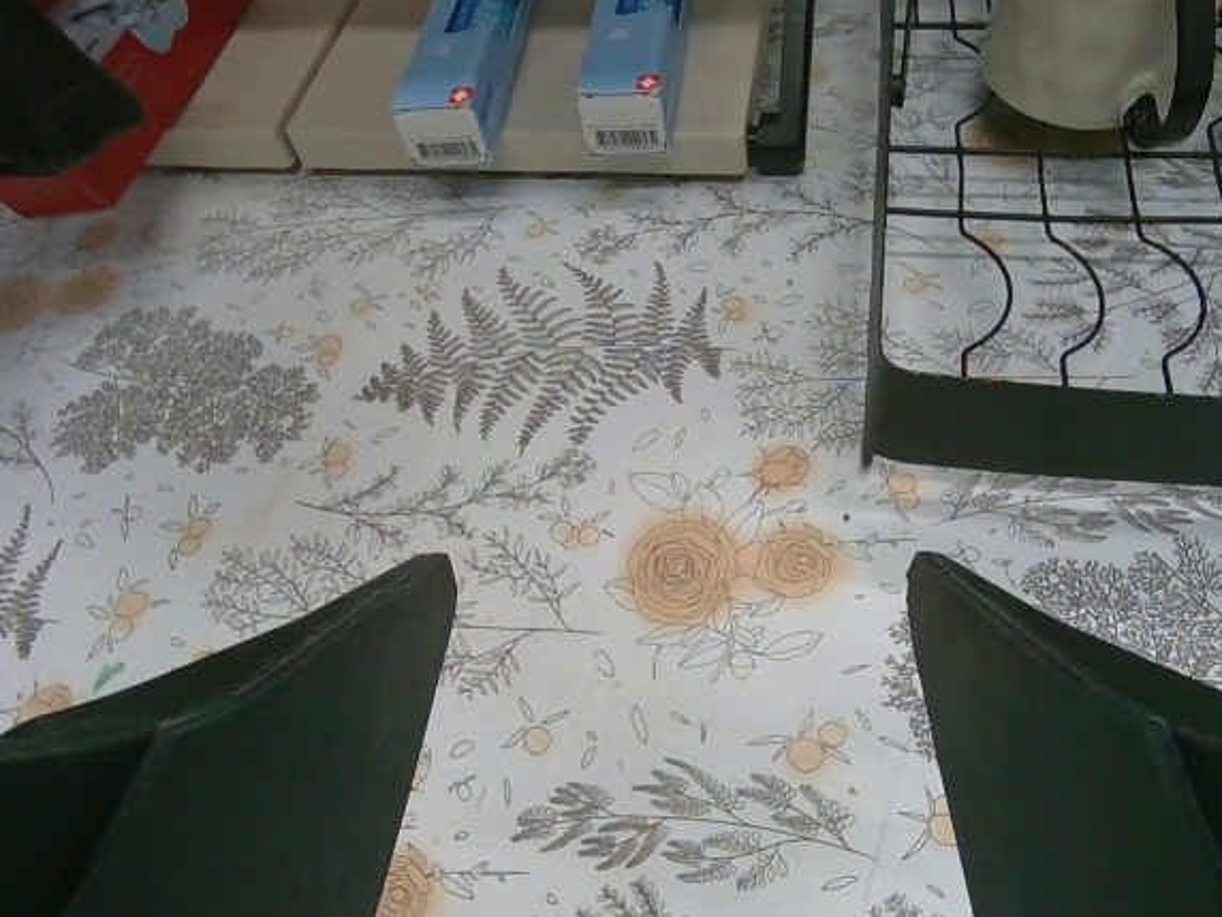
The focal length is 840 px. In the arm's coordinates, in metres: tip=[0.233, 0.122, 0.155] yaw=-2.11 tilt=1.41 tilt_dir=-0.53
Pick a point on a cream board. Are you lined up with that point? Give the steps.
Cream board: pixel (345, 120)
Spot straight below the gripper: (727, 750)
Offset right in the image ≈ -0.178 m
Offset up in the image ≈ 0.296 m
Image right, in the arm's axes = (cos(yaw), sin(yaw)) = (cos(-2.11), sin(-2.11)) = (-0.513, -0.858)
Image up, in the arm's axes = (-sin(yaw), cos(yaw)) = (0.858, -0.513)
Move = offset right × image right + offset up × image up = -0.178 × (-0.513, -0.858) + 0.296 × (0.858, -0.513) = (0.345, 0.001) m
Goal = tip + move = (0.233, 0.122) + (0.345, 0.001) = (0.578, 0.123) m
Distance to move = √(0.345² + 0.001²) = 0.345 m
Lined up (within 0.02 m)? 0.345 ≥ 0.02, so no
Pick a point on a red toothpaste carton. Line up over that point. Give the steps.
Red toothpaste carton: pixel (154, 13)
Spot straight below the gripper: (727, 750)
Offset right in the image ≈ -0.270 m
Offset up in the image ≈ 0.342 m
Image right, in the arm's axes = (cos(yaw), sin(yaw)) = (cos(-2.11), sin(-2.11)) = (-0.513, -0.858)
Image up, in the arm's axes = (-sin(yaw), cos(yaw)) = (0.858, -0.513)
Move = offset right × image right + offset up × image up = -0.270 × (-0.513, -0.858) + 0.342 × (0.858, -0.513) = (0.432, 0.056) m
Goal = tip + move = (0.233, 0.122) + (0.432, 0.056) = (0.665, 0.178) m
Distance to move = √(0.432² + 0.056²) = 0.436 m
Lined up already (within 0.02 m)? 0.436 ≥ 0.02, so no
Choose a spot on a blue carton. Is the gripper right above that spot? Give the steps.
Blue carton: pixel (453, 95)
Spot straight below the gripper: (727, 750)
Offset right in the image ≈ -0.105 m
Offset up in the image ≈ 0.255 m
Image right, in the arm's axes = (cos(yaw), sin(yaw)) = (cos(-2.11), sin(-2.11)) = (-0.513, -0.858)
Image up, in the arm's axes = (-sin(yaw), cos(yaw)) = (0.858, -0.513)
Move = offset right × image right + offset up × image up = -0.105 × (-0.513, -0.858) + 0.255 × (0.858, -0.513) = (0.273, -0.041) m
Goal = tip + move = (0.233, 0.122) + (0.273, -0.041) = (0.506, 0.081) m
Distance to move = √(0.273² + (-0.041)²) = 0.276 m
Lined up (within 0.02 m)? 0.276 ≥ 0.02, so no
